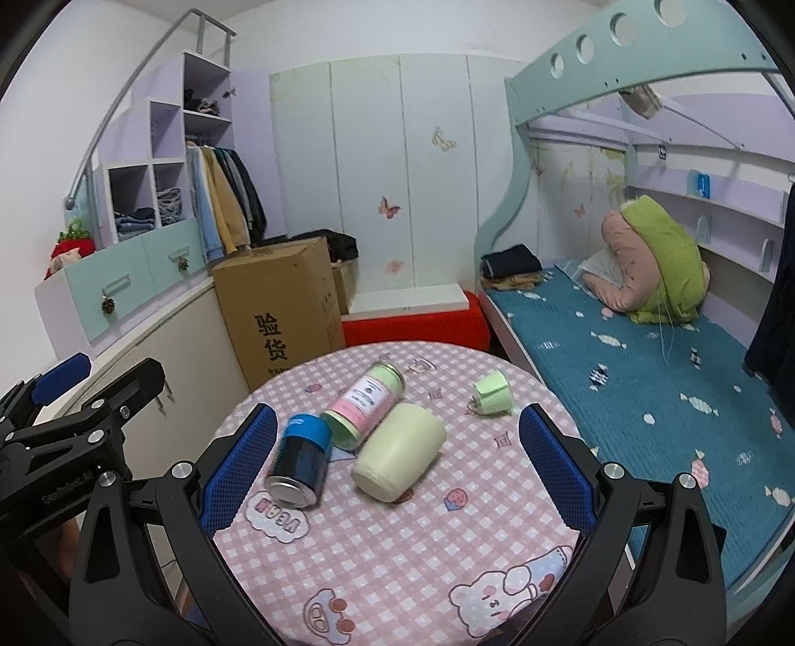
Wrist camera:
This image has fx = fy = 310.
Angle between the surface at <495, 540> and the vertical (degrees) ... 90
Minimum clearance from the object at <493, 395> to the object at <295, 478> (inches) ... 8.1
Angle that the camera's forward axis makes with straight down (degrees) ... 65
